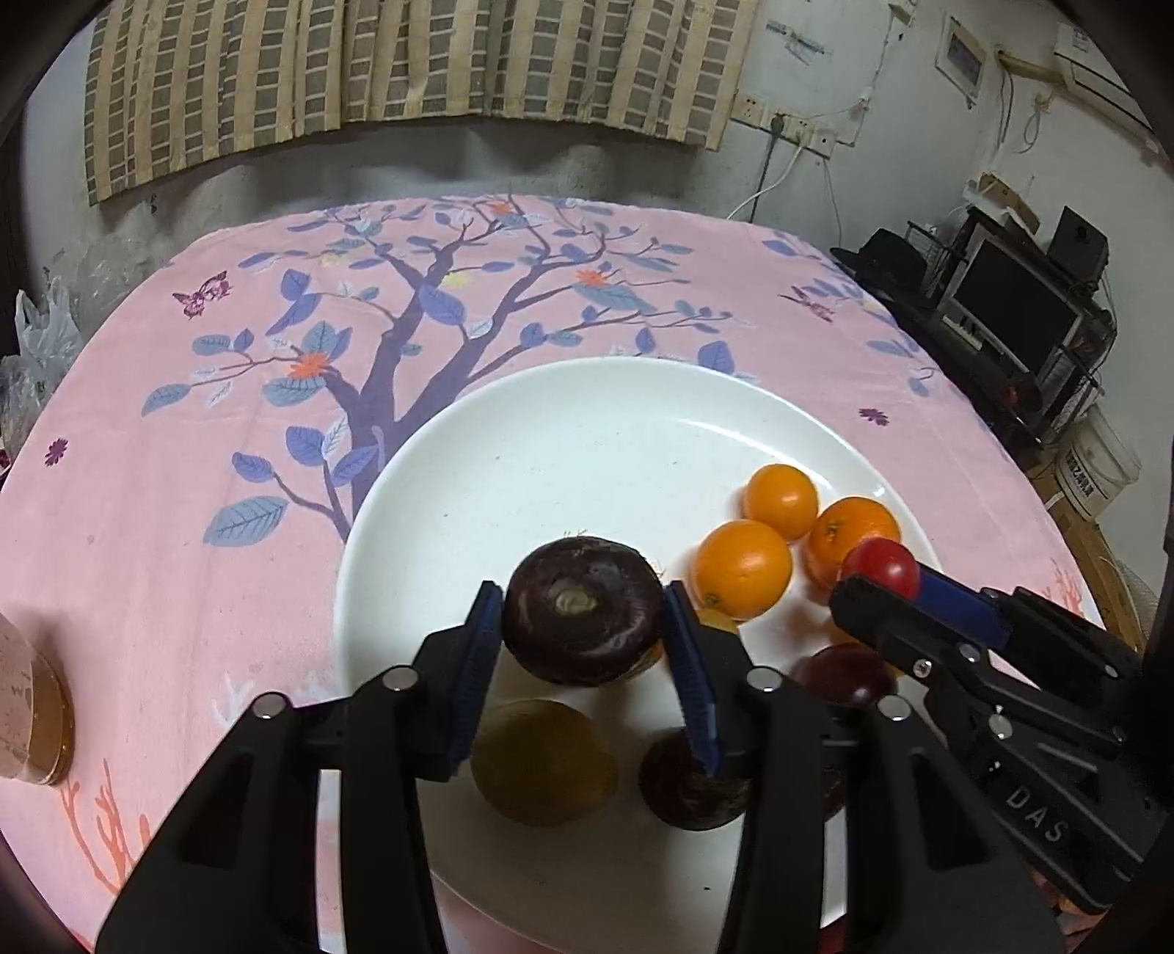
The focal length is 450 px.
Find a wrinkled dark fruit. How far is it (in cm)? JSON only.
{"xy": [580, 617], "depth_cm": 10.7}
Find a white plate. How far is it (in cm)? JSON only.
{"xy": [637, 452], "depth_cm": 21.7}
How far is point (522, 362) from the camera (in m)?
0.266
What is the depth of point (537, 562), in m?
0.118
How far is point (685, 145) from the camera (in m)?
0.813
